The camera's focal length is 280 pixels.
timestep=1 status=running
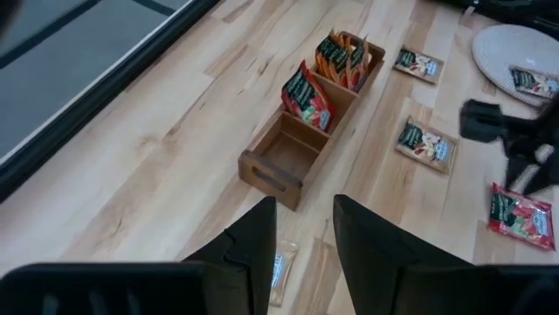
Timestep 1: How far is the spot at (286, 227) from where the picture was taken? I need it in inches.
Around 12.6 inches.

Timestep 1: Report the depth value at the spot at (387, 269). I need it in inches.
Around 2.5 inches.

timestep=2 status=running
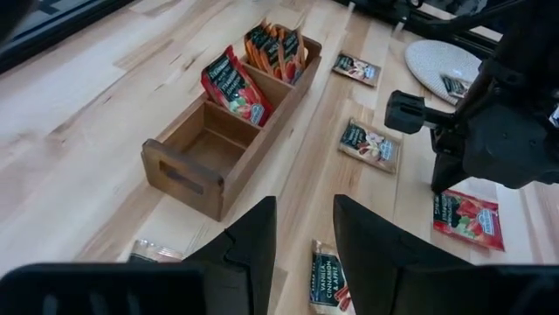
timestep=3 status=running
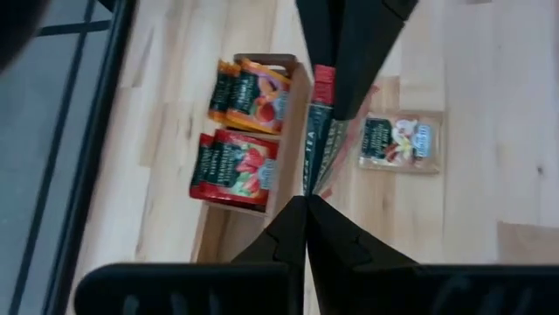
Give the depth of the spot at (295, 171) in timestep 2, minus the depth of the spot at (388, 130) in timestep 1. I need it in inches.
-3.4 inches.

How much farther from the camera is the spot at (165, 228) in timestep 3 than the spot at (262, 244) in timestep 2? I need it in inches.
11.2 inches.

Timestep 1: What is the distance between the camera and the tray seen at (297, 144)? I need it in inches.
Around 14.3 inches.

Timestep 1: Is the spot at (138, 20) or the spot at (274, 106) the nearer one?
The spot at (274, 106).

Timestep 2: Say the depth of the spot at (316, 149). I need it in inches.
Around 13.3 inches.

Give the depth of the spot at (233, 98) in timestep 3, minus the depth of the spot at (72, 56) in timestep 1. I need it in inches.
-48.0 inches.

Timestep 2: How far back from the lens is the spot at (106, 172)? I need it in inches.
Around 10.3 inches.

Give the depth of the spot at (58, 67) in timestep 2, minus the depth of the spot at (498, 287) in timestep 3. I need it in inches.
11.3 inches.

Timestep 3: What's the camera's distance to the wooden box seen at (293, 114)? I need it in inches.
Around 11.5 inches.

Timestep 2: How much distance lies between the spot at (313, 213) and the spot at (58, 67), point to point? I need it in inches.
Around 13.1 inches.

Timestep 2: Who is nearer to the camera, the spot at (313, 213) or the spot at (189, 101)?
The spot at (313, 213).

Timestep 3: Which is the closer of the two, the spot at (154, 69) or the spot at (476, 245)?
The spot at (476, 245).

